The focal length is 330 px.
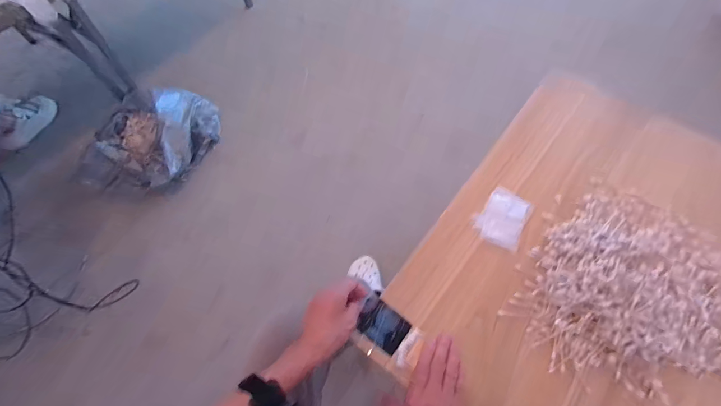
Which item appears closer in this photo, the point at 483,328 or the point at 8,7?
the point at 483,328

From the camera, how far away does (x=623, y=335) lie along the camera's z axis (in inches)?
19.20

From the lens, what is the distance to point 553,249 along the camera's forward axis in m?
0.57

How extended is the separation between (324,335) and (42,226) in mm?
1245

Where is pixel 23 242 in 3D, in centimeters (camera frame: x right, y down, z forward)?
(-112.8, 13.2, 111.1)

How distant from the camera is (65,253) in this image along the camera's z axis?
3.957ft

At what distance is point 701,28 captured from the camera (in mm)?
1727

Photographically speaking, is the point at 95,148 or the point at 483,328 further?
the point at 95,148

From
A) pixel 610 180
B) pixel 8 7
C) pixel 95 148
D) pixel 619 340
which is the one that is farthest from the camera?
pixel 95 148

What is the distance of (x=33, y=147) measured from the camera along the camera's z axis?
3.991 feet

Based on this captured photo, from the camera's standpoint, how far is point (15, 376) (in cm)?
91.5

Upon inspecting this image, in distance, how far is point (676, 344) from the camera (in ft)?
1.57

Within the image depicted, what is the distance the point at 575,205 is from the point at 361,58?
1265 millimetres

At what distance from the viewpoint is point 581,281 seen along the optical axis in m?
0.51

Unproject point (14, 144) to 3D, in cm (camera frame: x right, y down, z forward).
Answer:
(-135.8, -23.0, 130.0)

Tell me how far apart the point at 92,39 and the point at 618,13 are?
2.67 metres

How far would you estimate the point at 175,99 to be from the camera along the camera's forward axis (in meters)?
1.26

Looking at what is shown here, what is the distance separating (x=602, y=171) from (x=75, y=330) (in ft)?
4.71

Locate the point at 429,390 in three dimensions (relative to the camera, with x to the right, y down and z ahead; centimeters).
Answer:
(9.6, 26.0, 46.1)

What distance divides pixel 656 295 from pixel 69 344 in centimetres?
141.4

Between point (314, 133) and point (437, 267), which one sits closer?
point (437, 267)

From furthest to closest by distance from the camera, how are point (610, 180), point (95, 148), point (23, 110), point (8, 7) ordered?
point (23, 110) > point (95, 148) > point (8, 7) > point (610, 180)

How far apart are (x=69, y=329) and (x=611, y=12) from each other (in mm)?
2973
